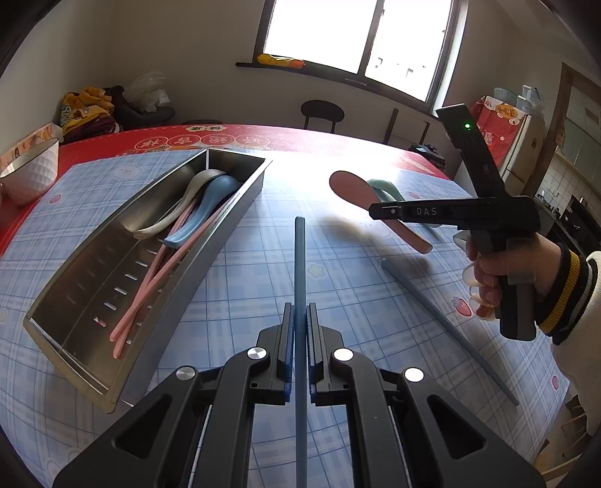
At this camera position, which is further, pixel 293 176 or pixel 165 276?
pixel 293 176

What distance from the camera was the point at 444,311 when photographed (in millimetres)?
189

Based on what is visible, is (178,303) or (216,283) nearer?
(178,303)

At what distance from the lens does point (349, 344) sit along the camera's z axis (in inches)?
5.95

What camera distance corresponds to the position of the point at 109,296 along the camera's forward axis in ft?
0.432

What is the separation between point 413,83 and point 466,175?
0.857 metres

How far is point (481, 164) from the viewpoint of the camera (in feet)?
0.413

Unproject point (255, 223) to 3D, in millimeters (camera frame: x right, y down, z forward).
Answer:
(-43, -26, 230)

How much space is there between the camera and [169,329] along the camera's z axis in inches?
4.78

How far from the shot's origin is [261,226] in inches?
8.99

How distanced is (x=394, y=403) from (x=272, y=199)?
246 millimetres

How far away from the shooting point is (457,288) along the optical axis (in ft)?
0.710

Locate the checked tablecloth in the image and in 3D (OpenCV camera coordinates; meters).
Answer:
(244, 262), at (-0.045, 0.011, 0.189)

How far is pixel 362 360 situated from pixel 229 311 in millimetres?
107

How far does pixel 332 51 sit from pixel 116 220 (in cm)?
153.7

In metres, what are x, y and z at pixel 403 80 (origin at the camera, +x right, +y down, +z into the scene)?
(0.778, -1.252, 1.237)

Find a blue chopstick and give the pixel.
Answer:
(299, 262)

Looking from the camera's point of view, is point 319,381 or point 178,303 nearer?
point 319,381

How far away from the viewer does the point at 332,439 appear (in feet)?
0.326
